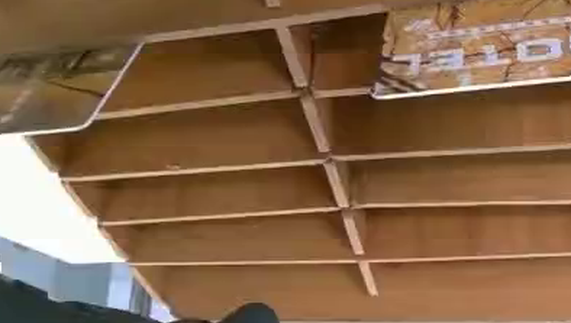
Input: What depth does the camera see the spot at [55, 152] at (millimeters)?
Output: Roughly 232mm.
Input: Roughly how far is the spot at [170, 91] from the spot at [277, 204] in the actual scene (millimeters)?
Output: Roughly 56mm.
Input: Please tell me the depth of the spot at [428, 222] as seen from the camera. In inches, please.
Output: Roughly 9.0in.
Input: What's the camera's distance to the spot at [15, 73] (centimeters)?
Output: Roughly 19.0cm.
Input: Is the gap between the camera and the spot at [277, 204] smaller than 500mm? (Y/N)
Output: Y.
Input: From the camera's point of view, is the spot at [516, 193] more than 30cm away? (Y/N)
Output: N.
